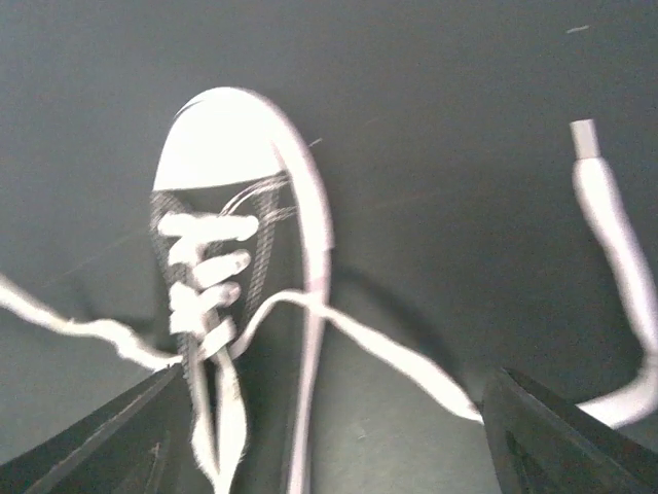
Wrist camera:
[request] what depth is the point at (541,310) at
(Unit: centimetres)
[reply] 16.9 cm
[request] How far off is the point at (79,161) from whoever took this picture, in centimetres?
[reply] 27.8 cm
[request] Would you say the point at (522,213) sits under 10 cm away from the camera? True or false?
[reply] false
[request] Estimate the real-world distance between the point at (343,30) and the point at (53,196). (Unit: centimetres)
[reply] 22.6 cm
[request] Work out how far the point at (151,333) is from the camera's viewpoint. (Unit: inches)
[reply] 9.1 in
